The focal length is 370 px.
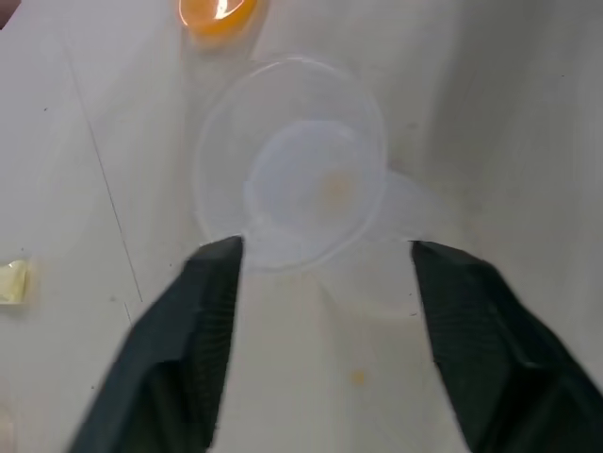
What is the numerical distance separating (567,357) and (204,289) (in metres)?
0.064

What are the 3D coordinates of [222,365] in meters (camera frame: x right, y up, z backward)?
(-0.016, -0.027, -0.074)

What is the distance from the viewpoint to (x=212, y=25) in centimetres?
39.2

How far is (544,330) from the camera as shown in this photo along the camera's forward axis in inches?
2.50

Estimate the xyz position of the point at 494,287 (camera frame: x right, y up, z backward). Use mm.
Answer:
(36, -11, -69)

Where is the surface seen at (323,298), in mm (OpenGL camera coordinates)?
(14, -44, -232)

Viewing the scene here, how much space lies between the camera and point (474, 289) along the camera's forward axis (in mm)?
69

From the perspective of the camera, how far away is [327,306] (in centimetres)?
23.0

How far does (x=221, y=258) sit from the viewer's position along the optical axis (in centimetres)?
8.1

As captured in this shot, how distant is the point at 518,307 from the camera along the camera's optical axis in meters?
0.066

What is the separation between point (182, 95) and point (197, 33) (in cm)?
8.3

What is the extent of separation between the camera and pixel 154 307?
6.8 cm

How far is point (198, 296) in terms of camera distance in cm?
6.7

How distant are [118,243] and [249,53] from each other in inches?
8.99

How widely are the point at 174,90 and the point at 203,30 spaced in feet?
0.240

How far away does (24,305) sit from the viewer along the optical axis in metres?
0.425
